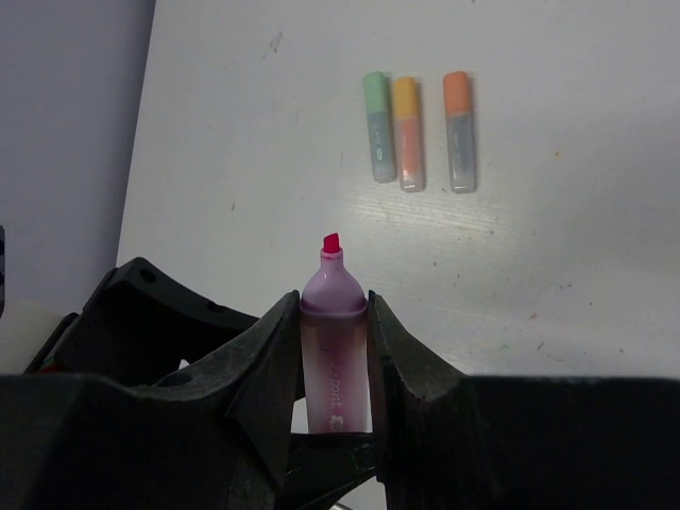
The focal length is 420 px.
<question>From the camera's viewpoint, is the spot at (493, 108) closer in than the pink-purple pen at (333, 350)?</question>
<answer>nope</answer>
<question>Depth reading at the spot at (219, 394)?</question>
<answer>The spot at (219, 394) lies at roughly 2.5 inches from the camera.</answer>
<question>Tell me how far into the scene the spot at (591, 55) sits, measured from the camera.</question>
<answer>The depth at the spot at (591, 55) is 14.6 inches.</answer>
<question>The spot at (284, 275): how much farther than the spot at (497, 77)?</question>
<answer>Relative to the spot at (497, 77), the spot at (284, 275) is further back by 4.0 inches.</answer>
